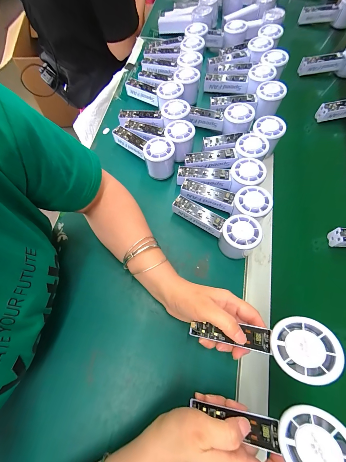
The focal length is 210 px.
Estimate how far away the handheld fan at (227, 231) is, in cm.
35.9
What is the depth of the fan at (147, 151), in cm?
42.1
